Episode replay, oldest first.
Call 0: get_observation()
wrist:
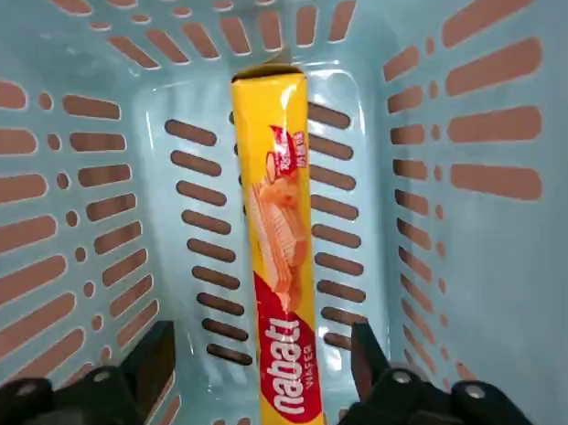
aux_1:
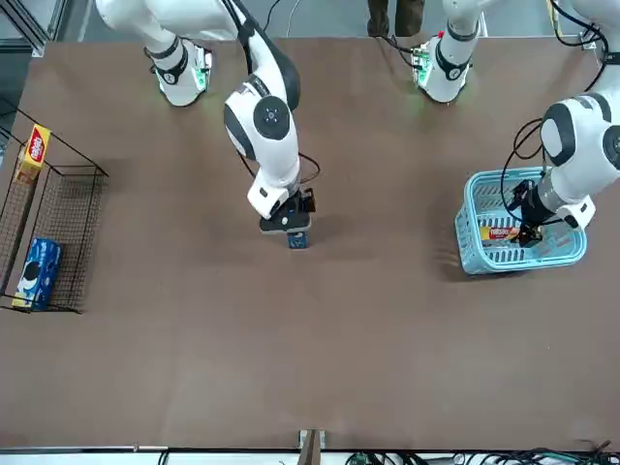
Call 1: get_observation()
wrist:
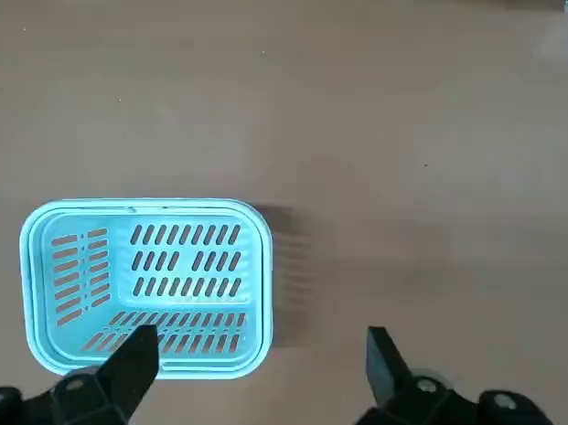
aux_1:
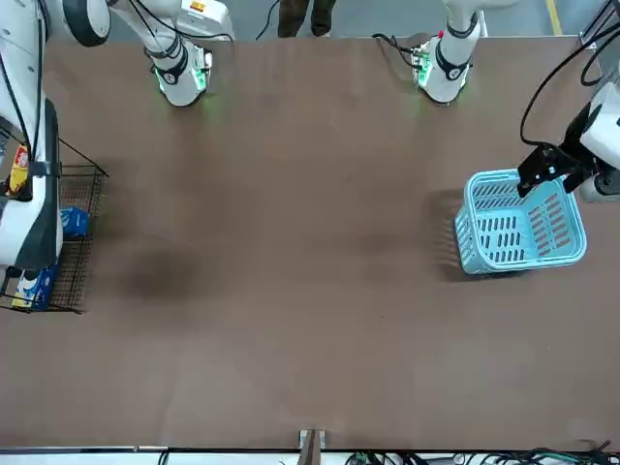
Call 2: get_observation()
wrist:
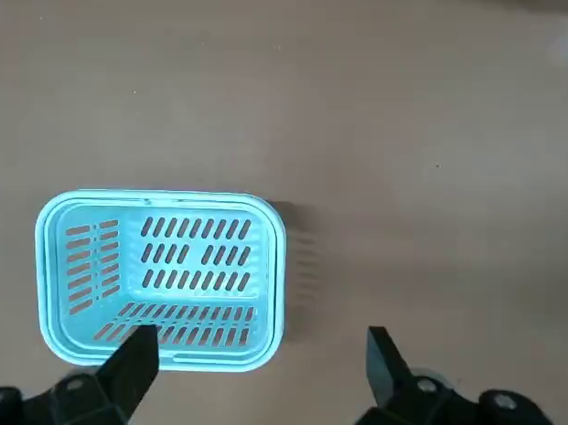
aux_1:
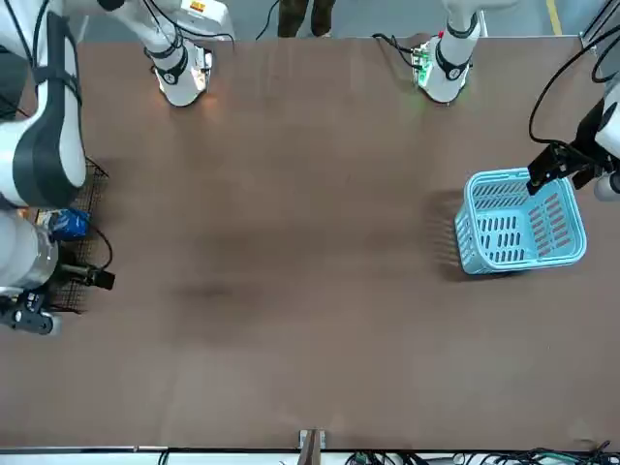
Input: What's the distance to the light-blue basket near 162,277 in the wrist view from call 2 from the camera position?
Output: 638 mm.
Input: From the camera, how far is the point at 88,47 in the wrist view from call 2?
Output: 606 mm.
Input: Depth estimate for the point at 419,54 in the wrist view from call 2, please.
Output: 594 mm.
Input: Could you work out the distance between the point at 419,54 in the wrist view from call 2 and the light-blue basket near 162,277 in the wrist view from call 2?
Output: 590 mm.
